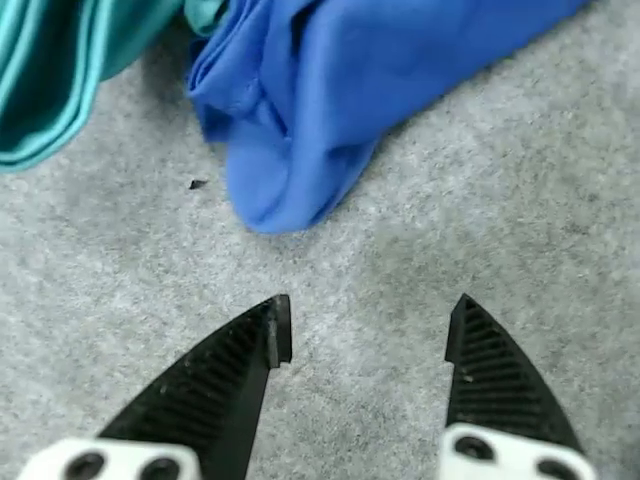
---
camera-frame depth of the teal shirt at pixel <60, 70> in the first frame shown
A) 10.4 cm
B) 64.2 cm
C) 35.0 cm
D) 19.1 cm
A
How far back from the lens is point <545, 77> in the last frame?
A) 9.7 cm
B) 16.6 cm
B
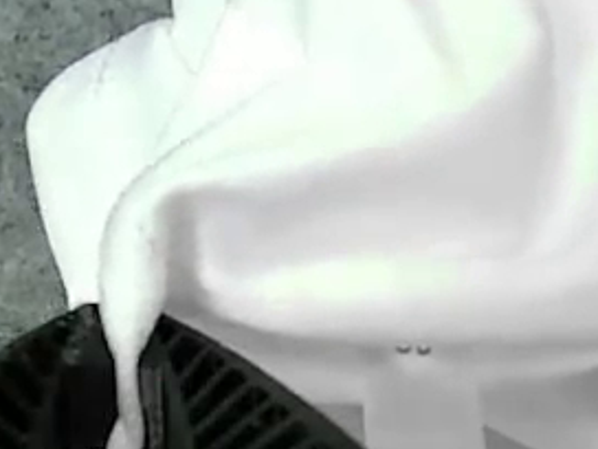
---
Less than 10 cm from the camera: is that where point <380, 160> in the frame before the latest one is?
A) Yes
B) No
B
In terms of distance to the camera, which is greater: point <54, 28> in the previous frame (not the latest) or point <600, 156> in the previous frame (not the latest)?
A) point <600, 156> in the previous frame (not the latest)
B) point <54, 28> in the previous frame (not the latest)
A
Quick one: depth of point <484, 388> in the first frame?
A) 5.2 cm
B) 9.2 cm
B
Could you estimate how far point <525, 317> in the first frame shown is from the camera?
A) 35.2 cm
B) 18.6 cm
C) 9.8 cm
B
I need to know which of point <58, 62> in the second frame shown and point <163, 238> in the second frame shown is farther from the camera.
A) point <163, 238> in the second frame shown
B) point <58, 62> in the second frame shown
B
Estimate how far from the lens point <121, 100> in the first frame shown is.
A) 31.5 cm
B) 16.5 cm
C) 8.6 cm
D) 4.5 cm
B
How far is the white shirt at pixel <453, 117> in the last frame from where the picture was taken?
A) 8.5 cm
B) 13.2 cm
B
